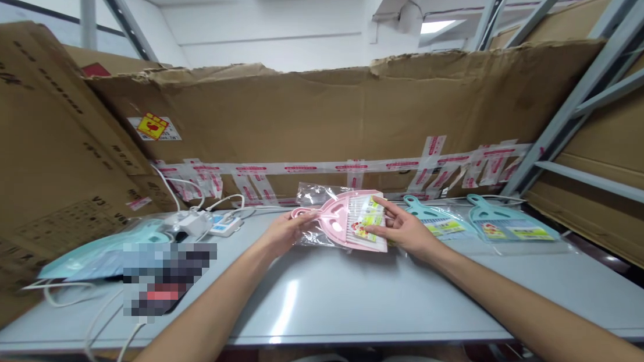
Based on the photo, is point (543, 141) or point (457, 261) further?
point (543, 141)

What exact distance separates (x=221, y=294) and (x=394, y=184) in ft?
1.646

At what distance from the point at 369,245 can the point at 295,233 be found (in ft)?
0.518

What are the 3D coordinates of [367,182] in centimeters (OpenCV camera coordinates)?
(13.2, 0.7, 52.8)

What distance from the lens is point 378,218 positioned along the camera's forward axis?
37.7 centimetres

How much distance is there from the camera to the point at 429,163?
1.561 feet

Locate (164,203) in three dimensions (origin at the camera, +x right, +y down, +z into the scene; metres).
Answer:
(-0.513, 0.100, 0.624)

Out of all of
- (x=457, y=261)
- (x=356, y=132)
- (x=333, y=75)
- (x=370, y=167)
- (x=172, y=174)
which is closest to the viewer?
(x=457, y=261)

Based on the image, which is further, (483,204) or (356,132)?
(483,204)

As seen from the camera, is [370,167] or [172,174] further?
[172,174]

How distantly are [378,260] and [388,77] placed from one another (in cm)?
49.2

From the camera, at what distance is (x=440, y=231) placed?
0.442 m

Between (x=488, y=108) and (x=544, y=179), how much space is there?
0.338m

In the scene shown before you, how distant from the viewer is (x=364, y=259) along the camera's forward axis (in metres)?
0.402

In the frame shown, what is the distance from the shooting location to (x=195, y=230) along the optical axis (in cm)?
49.4

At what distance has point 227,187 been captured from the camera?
0.568 m

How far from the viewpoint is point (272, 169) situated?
1.639 ft

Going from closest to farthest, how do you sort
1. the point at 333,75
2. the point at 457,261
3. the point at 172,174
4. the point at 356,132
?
the point at 457,261 < the point at 333,75 < the point at 356,132 < the point at 172,174

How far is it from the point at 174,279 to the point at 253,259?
0.212 metres

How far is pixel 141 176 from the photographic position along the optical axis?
1.793ft

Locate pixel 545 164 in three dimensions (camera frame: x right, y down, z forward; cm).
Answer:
(58.1, -5.6, 46.0)

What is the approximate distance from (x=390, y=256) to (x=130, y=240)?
61.0 centimetres

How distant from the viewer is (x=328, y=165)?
47.6cm
